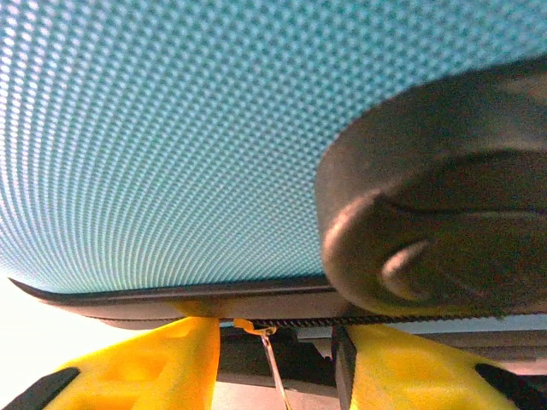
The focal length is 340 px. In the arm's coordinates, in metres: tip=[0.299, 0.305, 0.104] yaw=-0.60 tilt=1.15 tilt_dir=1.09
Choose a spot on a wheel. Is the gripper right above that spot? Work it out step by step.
Wheel: at (436, 213)
Spot straight below the gripper: (274, 332)
Gap right in the image ≈ 0.034 m
Gap up in the image ≈ -0.008 m (measured in the arm's xy plane; from this camera angle, the point appears above the landing spot)
Image right, in the arm's axes = (cos(yaw), sin(yaw)) = (cos(-0.60), sin(-0.60)) = (0.825, -0.565)
Image up, in the arm's axes = (-sin(yaw), cos(yaw)) = (0.565, 0.825)
Move = gap right * image right + gap up * image up = 0.034 * (0.825, -0.565) + (-0.008) * (0.565, 0.825) = (0.024, -0.026) m
Target = tip + move = (0.299, 0.305) + (0.024, -0.026) = (0.323, 0.279) m
Distance to move = sqrt(0.024^2 + (-0.026)^2) = 0.035 m
Lined up (within 0.02 m)? 0.035 >= 0.02, so no
